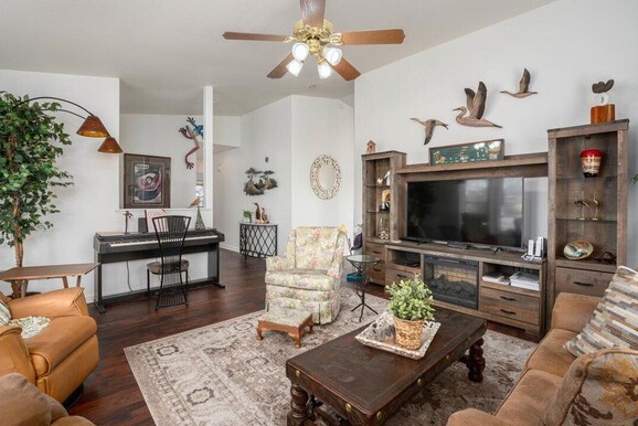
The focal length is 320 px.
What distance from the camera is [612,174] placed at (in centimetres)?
278

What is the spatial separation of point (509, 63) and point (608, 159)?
137 cm

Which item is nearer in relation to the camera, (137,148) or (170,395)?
(170,395)

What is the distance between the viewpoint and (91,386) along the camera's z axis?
2.06m

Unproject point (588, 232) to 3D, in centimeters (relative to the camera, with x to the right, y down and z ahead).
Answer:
(242, 18, 293)

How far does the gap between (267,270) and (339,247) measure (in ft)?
2.70

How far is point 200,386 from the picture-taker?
2.06 m

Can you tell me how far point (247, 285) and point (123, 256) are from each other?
166 centimetres

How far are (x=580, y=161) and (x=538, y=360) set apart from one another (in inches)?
87.1

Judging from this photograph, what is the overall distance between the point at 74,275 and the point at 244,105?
452cm

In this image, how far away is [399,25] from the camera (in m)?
3.39

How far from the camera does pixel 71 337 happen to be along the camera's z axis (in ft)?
6.03

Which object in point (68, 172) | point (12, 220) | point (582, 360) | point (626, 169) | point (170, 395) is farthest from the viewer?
point (68, 172)

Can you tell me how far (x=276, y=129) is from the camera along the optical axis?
6.27 m

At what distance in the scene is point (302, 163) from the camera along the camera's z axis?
19.8 feet

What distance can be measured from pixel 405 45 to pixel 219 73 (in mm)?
2491

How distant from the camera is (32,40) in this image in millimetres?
3086

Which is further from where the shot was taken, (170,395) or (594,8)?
(594,8)

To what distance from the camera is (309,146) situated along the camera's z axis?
242 inches

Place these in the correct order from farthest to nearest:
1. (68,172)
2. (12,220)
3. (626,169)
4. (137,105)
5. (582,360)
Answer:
(137,105)
(68,172)
(12,220)
(626,169)
(582,360)

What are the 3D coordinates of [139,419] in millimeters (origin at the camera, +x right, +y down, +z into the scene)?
(-1026, 1182, 1754)

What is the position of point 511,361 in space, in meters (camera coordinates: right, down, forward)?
(1.46, 1.13, 2.45)

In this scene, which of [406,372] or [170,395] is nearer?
[406,372]
